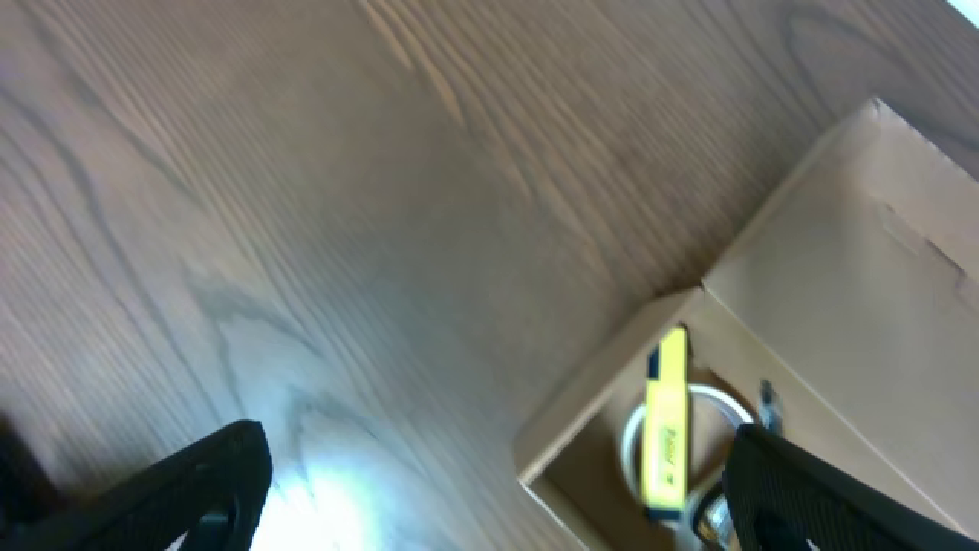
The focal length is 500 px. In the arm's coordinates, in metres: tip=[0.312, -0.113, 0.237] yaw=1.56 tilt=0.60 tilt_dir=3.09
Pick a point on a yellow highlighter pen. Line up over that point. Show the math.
Yellow highlighter pen: at (664, 427)
Spot straight below the gripper: (481, 376)
Error right in the picture ~ 0.109 m
Error up in the picture ~ -0.027 m
Picture right, in the arm's axes = (cos(yaw), sin(yaw)) = (cos(1.56), sin(1.56)) = (0.011, 1.000)
Picture up, in the arm's axes = (-sin(yaw), cos(yaw)) = (-1.000, 0.011)
Move = error right * picture right + error up * picture up = 0.109 * (0.011, 1.000) + (-0.027) * (-1.000, 0.011) = (0.028, 0.109) m
New position = tip + move = (0.312, -0.113) + (0.028, 0.109) = (0.340, -0.004) m
Length of the move = sqrt(0.028**2 + 0.109**2) = 0.113 m
Lined up already (within 0.02 m)? 0.113 >= 0.02, so no
